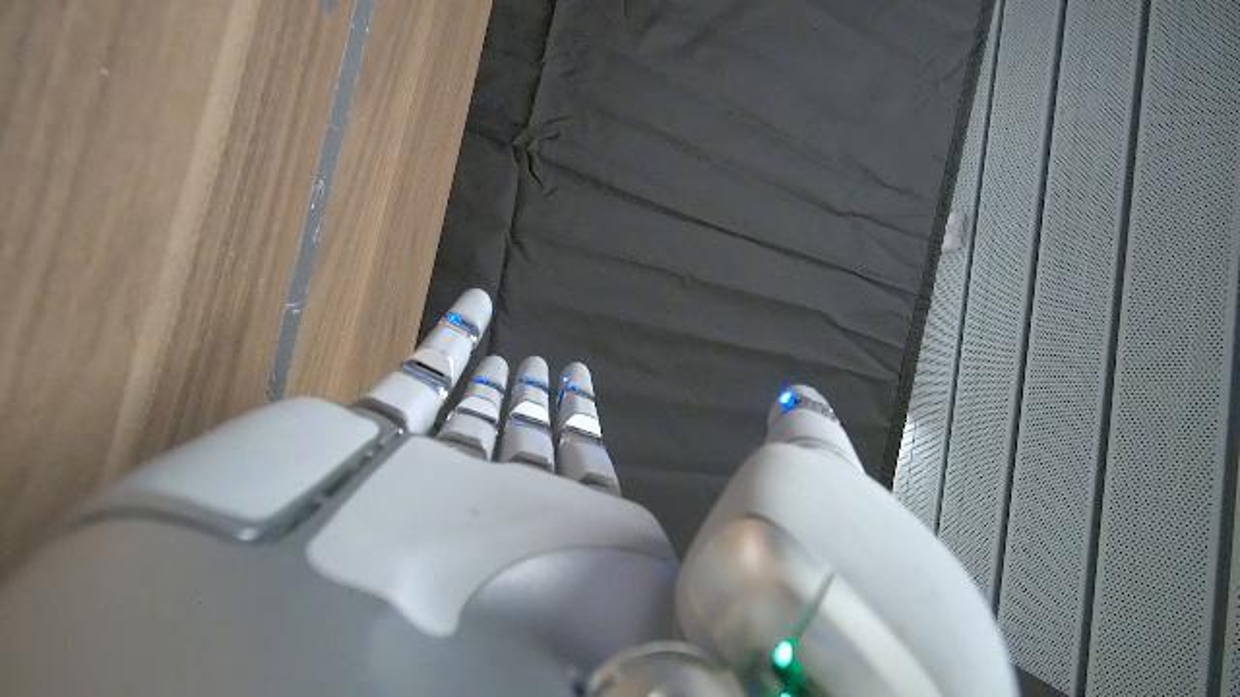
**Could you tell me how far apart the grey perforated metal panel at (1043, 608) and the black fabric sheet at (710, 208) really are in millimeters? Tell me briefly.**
1336 mm or so.

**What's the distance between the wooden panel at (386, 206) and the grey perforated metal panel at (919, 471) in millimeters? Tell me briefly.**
1789 mm

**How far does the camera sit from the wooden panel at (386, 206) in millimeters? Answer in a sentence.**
The depth is 327 mm.

